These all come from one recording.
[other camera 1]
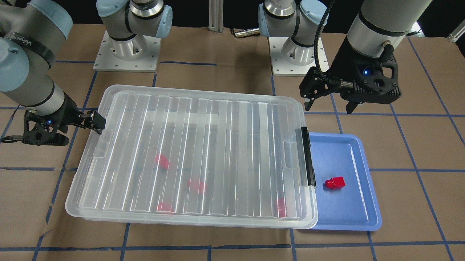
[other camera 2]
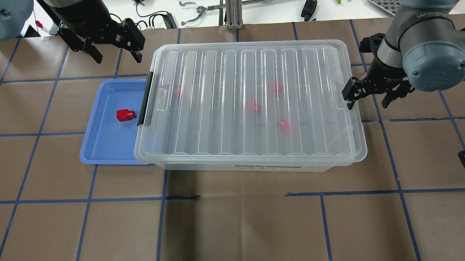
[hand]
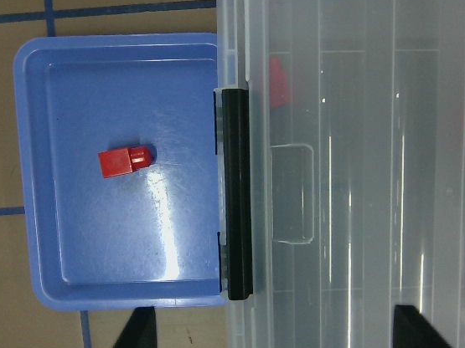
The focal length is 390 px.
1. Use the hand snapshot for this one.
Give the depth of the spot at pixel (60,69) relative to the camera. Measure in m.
0.481 m
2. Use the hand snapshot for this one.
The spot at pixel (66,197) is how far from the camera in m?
0.499 m
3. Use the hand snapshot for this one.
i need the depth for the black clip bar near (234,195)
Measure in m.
0.321 m
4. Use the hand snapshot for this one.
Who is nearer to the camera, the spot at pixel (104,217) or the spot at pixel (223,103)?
the spot at pixel (223,103)
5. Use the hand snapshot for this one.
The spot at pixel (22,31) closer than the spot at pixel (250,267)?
no
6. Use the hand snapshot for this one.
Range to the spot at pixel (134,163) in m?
0.469 m
